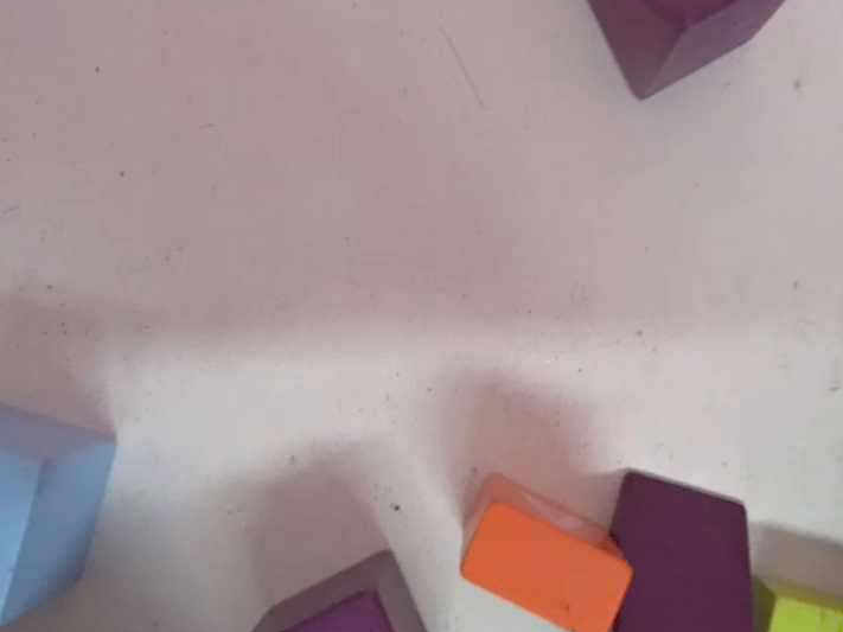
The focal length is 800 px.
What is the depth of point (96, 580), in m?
0.171
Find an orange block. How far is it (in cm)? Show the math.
Pixel: (540, 556)
Opposite edges: (470, 521), (623, 597)
Apparent span = √((623 − 470)² + (597 − 521)²) = 171 px
Actual span ≈ 3.1 cm
Depth = focal length × actual span / apparent span = 800 × 3.1 / 171 = 14.5 cm
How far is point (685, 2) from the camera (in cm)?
14.1
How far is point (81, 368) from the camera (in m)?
0.171
